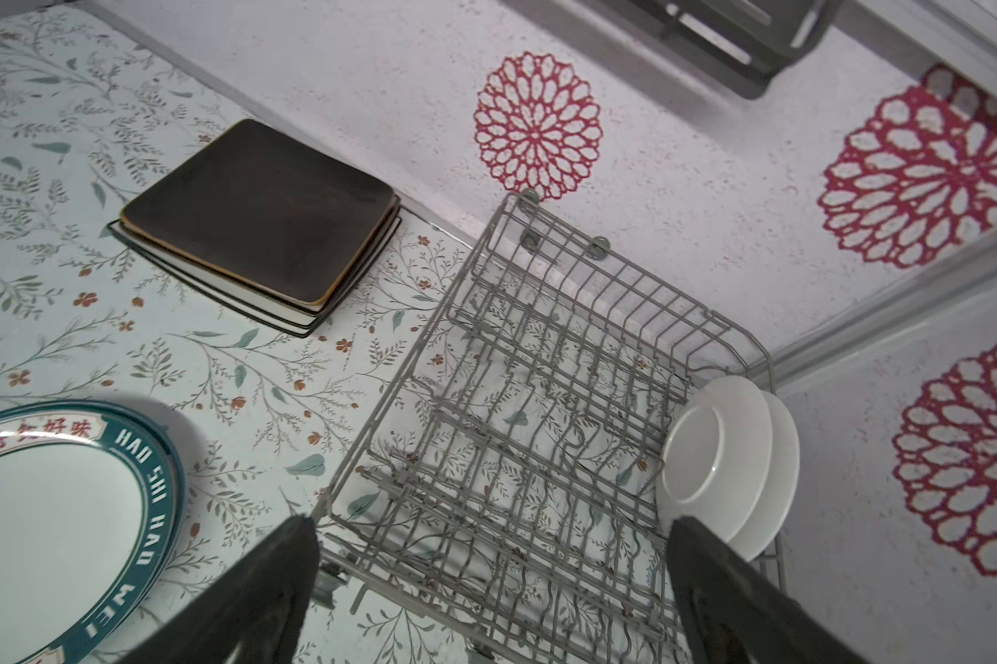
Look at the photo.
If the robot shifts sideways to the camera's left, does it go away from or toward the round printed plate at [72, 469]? toward
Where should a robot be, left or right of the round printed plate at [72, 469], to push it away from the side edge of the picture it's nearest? left
